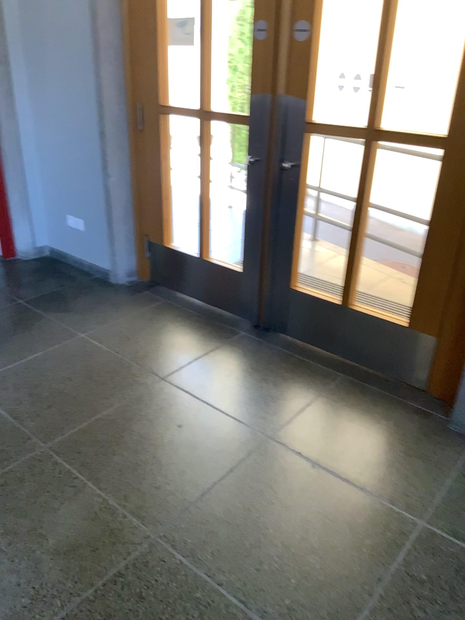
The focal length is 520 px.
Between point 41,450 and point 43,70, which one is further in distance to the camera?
point 43,70

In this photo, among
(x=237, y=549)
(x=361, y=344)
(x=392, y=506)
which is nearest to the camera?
(x=237, y=549)

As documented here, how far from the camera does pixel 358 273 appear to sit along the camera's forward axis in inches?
153

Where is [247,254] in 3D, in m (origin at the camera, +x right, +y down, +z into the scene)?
(0.09, -0.29, 3.09)

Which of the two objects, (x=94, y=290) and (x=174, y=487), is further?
(x=94, y=290)

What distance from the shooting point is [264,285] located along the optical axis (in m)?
3.09

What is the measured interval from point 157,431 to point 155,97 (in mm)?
2054

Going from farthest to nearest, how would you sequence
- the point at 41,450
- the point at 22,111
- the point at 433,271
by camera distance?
the point at 22,111 → the point at 433,271 → the point at 41,450

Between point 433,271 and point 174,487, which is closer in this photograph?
point 174,487

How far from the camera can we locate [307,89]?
101 inches

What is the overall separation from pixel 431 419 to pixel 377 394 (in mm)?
277

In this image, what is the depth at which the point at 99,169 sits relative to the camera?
135 inches

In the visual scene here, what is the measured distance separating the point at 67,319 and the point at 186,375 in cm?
99

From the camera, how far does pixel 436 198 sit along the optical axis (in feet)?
7.48

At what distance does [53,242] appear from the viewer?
13.6 feet

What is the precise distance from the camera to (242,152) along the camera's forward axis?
9.45 feet

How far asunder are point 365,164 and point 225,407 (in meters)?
1.33

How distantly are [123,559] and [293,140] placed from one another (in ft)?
6.70

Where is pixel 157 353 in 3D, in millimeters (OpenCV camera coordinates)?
(-414, 282, 2889)

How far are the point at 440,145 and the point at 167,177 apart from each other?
1732 millimetres

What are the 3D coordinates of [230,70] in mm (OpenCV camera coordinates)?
(-8, -1243, 2756)

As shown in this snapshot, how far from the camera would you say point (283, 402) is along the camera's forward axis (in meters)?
2.53

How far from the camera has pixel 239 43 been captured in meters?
2.66
